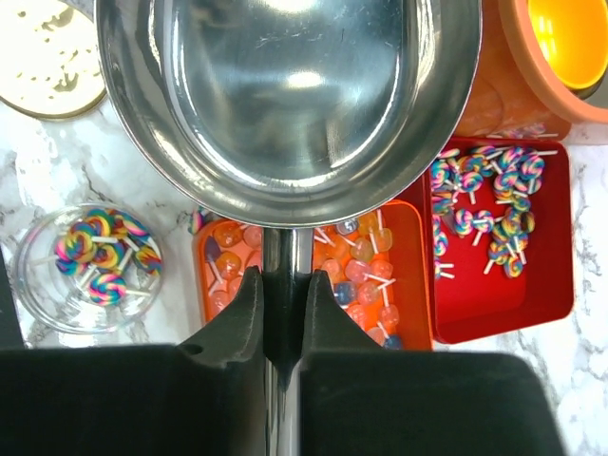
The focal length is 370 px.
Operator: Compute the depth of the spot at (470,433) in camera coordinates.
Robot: 30 mm
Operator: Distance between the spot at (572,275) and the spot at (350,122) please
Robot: 368 mm
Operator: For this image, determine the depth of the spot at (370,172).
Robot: 137 mm
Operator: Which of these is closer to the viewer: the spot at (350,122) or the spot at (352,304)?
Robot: the spot at (350,122)
